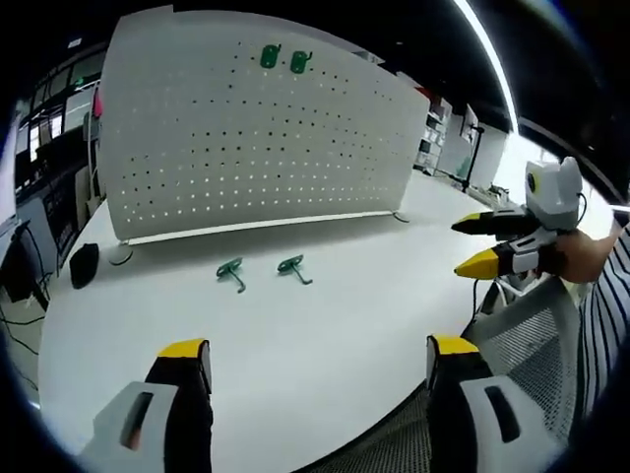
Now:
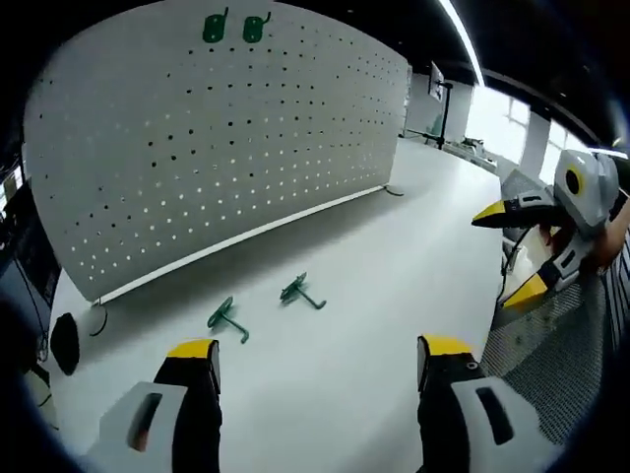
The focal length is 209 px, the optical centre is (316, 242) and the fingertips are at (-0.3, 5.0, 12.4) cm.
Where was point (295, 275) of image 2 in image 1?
[292, 255]
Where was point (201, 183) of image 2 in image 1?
[237, 173]
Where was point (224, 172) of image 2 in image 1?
[257, 169]
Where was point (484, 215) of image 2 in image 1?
[462, 220]
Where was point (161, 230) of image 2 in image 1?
[199, 200]
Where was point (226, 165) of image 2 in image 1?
[260, 164]
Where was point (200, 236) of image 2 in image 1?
[228, 213]
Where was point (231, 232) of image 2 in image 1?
[253, 217]
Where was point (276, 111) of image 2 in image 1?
[307, 131]
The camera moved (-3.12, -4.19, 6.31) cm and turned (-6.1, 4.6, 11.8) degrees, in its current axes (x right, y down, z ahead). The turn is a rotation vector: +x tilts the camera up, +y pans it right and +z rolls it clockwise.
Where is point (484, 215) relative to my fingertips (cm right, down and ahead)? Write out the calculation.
Same point in image 1: (462, 220)
Lens distortion: too large to triangulate
Depth ≈ 17.9 cm
Right of the camera ≈ 19.1 cm
Down from the camera ≈ -3.1 cm
Offset = (right, down, depth) - fingertips = (19.1, -3.1, 17.9) - (-0.3, 5.0, 12.4) = (19.4, -8.1, 5.5) cm
Between the fingers? no
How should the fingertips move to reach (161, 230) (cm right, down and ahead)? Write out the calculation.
Same point in image 1: (199, 200)
Lens distortion: significant, but it mostly cancels in the depth
With the camera's turn undone = (199, 200) rotated by (6.1, -4.6, -11.8) degrees = (164, 202)
Disparity in y = 202 - 230 = -28 px
Pixels from centre = 202 - 242 = -40 px
Depth = (focal length · move down - pixels from centre · move ahead) / disparity = (209 · (-4.19) - (-40) · 6.31) / (-28) = (-875.71 - (-252.4)) / (-28) = -623.31 / (-28) = 22.3 cm
Right of the camera ≈ -20.7 cm
Down from the camera ≈ -1.7 cm
Offset = (right, down, depth) - fingertips = (-20.7, -1.7, 22.3) - (-0.3, 5.0, 12.4) = (-20.4, -6.7, 9.9) cm
Between the fingers? no
